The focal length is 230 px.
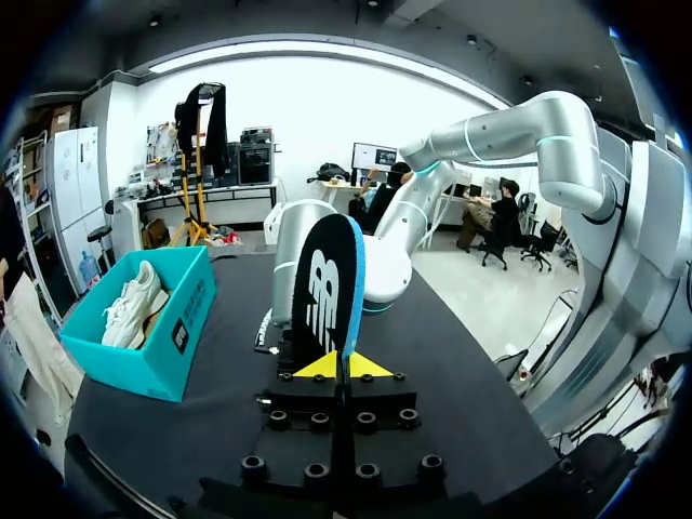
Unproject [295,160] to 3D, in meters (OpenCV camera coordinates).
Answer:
(-0.608, -1.316, 2.618)

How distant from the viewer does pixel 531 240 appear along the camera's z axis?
2916 mm

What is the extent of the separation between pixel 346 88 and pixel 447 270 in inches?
103.26

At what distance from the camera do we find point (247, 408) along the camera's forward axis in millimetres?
308

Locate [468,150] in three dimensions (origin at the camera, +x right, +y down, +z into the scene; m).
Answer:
(0.251, -0.231, 0.369)

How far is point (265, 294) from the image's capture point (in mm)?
596

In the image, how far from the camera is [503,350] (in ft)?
4.67

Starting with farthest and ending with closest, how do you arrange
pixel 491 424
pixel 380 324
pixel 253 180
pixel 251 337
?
pixel 253 180 → pixel 380 324 → pixel 251 337 → pixel 491 424

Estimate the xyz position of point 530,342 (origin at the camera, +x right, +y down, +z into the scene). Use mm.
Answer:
(1688, 697, 1472)

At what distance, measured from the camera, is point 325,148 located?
262.9 centimetres

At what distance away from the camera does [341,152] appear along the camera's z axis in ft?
8.85

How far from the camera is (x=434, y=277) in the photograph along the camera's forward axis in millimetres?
2350

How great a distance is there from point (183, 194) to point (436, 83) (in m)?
3.72

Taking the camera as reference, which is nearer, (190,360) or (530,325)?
(190,360)

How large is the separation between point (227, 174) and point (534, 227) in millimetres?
4809

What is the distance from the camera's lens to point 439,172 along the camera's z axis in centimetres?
50.5

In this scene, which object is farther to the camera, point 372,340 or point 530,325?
point 530,325

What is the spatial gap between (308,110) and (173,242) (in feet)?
7.33

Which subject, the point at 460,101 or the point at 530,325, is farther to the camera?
the point at 460,101

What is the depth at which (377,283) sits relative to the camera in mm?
322

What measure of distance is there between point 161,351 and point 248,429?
0.19 m

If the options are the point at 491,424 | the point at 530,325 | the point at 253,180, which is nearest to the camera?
the point at 491,424

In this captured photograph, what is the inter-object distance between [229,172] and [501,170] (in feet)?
14.25
